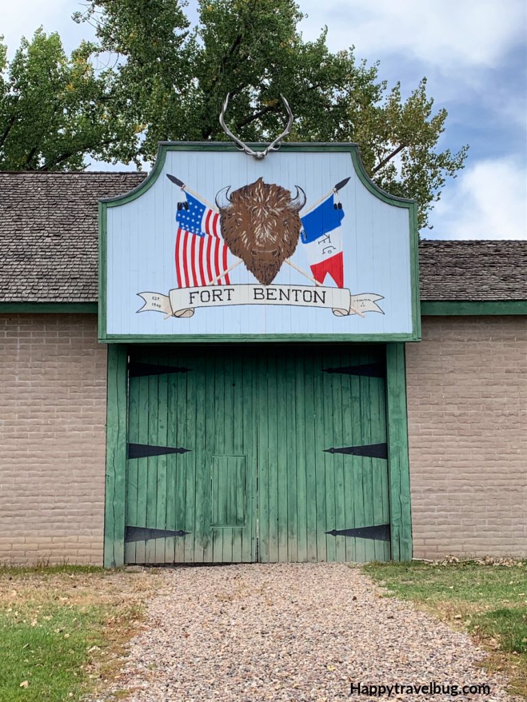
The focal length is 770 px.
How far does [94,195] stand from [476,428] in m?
6.61

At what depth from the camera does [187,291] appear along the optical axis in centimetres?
898

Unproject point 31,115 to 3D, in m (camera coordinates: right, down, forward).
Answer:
(-7.14, -7.24, 23.56)

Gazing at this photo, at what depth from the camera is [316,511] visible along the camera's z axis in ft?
31.4

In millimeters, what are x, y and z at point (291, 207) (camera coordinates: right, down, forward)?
(335, -1732, 9242)

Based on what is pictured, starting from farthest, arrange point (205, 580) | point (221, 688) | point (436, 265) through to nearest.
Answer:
point (436, 265) → point (205, 580) → point (221, 688)

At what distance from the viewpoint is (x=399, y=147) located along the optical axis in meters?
23.8

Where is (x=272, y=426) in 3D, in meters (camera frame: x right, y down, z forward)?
(0.12, 0.95, 9.69)

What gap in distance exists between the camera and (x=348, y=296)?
909 centimetres

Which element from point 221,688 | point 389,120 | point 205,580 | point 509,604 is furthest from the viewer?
point 389,120

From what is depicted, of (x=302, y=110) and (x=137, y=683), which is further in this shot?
(x=302, y=110)

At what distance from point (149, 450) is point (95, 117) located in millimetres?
17839

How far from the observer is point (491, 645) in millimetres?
5410

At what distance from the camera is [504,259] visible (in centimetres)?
1080

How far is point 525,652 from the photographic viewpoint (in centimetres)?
521

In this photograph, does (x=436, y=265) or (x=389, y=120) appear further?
(x=389, y=120)

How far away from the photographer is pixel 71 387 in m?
9.46

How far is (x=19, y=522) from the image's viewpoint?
9.24 meters

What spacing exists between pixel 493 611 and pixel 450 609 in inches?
13.9

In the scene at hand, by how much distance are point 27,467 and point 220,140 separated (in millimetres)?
16374

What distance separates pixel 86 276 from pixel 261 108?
1695 cm

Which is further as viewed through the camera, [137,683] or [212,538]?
[212,538]

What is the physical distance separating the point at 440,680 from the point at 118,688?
6.52 ft
